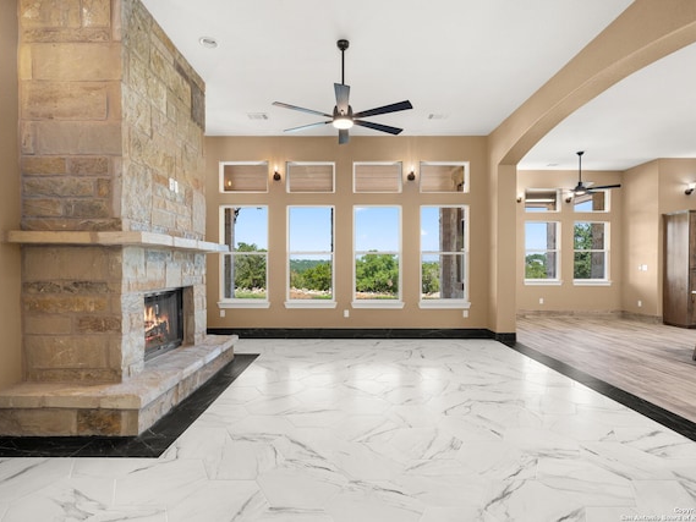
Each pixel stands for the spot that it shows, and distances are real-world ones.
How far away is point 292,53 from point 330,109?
1.52m

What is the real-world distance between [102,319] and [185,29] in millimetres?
2846

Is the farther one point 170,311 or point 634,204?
point 634,204

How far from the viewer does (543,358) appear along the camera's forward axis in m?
5.15

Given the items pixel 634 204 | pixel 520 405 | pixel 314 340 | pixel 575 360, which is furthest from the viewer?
pixel 634 204

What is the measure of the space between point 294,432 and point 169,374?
121 cm

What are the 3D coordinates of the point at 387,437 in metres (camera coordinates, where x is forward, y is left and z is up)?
(2.78, -0.29, -1.33)

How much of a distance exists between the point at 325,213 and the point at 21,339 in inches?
183

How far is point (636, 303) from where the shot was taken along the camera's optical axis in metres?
8.67

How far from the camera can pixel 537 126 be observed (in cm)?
493

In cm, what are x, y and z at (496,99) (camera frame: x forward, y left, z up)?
(510, -202, 221)

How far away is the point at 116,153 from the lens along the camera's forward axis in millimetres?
2874

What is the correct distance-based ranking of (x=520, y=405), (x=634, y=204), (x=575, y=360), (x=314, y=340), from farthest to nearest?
(x=634, y=204)
(x=314, y=340)
(x=575, y=360)
(x=520, y=405)

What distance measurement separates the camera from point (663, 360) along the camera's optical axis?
5.15m

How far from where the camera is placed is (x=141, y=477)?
221 centimetres

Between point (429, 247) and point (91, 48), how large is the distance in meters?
5.48

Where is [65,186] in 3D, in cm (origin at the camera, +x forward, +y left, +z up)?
(286, 228, 60)

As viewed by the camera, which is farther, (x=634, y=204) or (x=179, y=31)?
(x=634, y=204)

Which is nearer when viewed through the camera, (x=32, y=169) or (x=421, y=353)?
(x=32, y=169)

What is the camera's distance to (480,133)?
6451 mm

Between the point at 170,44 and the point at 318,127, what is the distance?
2.59m

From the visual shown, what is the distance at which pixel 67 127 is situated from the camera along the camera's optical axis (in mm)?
2864

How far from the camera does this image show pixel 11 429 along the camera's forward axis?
8.56 ft
